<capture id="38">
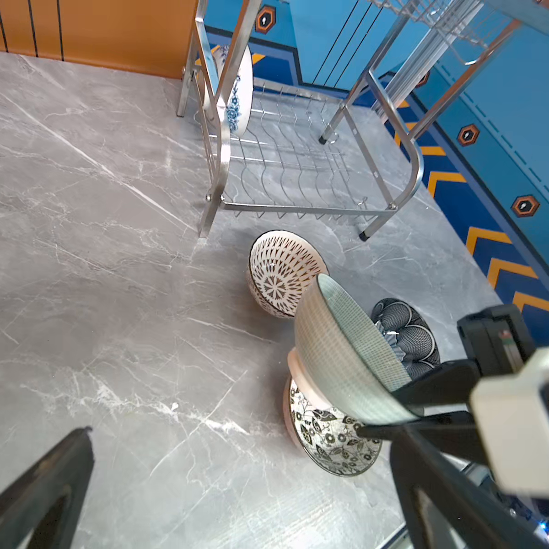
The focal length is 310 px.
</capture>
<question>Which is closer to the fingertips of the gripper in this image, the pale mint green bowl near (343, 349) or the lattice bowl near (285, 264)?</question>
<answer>pale mint green bowl</answer>
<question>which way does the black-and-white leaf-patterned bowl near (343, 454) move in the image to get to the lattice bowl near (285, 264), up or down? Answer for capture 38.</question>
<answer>up</answer>
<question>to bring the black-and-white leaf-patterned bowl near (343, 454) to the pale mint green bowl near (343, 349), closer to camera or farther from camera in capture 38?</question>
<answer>closer</answer>
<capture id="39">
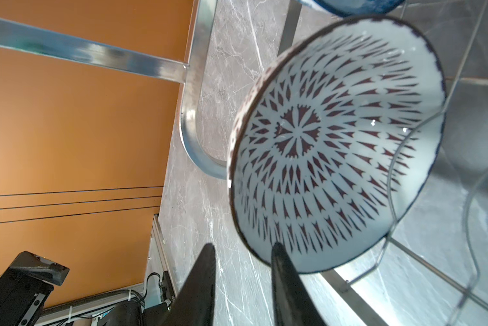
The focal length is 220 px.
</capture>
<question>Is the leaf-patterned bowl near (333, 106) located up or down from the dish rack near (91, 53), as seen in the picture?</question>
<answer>down</answer>
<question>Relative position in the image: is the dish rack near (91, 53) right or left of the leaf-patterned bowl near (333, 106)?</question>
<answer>left</answer>
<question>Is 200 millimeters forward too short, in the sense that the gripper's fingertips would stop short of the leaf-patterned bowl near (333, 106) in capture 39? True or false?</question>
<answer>False.</answer>
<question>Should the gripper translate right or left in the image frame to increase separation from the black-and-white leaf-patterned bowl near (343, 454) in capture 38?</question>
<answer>left</answer>
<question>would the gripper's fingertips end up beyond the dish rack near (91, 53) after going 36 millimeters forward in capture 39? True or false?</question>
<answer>False.</answer>
